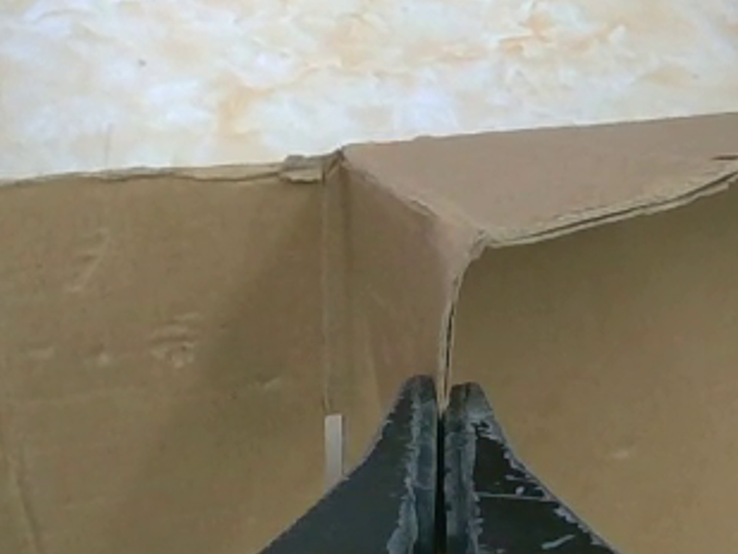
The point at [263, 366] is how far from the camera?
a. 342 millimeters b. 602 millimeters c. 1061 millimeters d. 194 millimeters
d. 194 millimeters
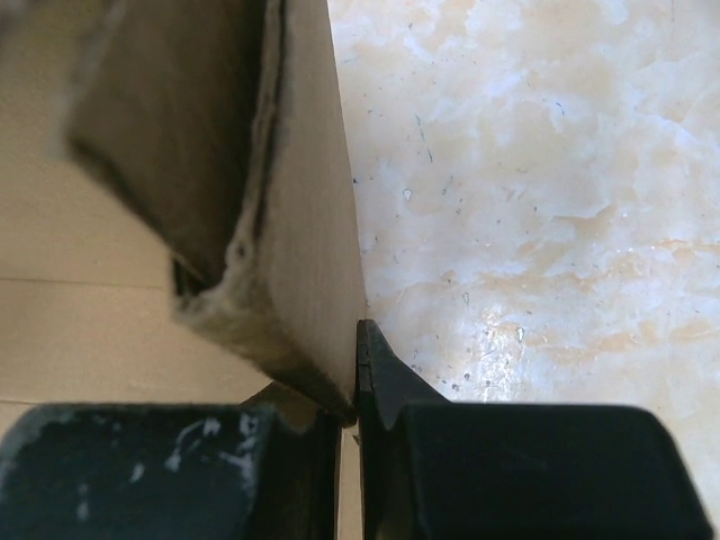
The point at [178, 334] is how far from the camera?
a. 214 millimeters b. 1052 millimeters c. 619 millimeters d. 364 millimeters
a. 214 millimeters
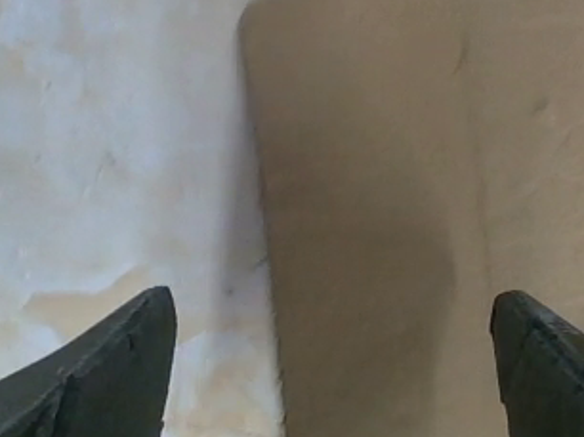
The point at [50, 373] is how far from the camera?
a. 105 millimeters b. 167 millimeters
a. 105 millimeters
